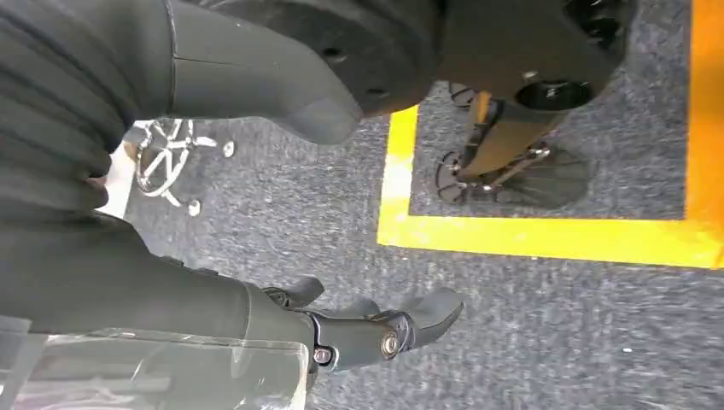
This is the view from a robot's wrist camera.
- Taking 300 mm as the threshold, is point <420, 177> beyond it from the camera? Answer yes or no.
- yes
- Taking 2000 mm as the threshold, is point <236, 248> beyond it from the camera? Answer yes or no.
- no
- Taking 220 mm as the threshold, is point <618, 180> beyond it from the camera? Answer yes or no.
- yes
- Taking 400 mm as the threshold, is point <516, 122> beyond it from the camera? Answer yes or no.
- no
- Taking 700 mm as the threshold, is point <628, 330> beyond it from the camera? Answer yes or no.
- no
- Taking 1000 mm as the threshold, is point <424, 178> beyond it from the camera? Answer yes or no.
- no
